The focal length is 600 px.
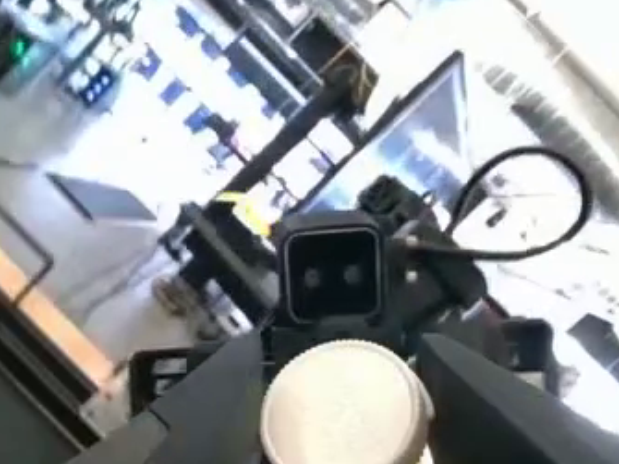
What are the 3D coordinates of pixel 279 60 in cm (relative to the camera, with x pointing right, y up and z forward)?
(-23.2, 130.3, 461.9)

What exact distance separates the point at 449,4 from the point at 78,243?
253.6 centimetres

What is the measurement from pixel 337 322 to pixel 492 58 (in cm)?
412.7

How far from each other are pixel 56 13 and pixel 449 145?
4.096 m

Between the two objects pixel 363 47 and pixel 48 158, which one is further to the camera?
pixel 363 47

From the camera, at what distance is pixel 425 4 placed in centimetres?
358.4

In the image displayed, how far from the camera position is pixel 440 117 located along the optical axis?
1179 millimetres

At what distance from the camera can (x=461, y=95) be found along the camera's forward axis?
1176 mm

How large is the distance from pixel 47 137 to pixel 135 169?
690mm

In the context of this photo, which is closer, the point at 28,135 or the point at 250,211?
the point at 250,211

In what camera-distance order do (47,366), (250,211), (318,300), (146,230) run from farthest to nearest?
(146,230), (250,211), (47,366), (318,300)

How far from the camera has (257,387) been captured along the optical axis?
0.312ft

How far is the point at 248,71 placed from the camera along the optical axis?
4639 millimetres

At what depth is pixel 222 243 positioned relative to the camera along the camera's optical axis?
1170 millimetres

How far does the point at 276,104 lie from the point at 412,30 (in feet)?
4.026

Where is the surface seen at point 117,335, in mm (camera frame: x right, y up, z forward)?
(-937, -504, 2848)

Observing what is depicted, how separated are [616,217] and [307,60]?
2.444 meters

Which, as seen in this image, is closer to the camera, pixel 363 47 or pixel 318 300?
pixel 318 300

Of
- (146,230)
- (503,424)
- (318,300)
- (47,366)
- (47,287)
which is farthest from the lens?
(146,230)

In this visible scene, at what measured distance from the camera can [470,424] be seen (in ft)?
0.262

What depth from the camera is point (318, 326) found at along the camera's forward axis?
28.4 cm

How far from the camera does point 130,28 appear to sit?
464.8 centimetres

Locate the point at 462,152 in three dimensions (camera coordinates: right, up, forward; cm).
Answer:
(34.6, 17.9, 139.1)
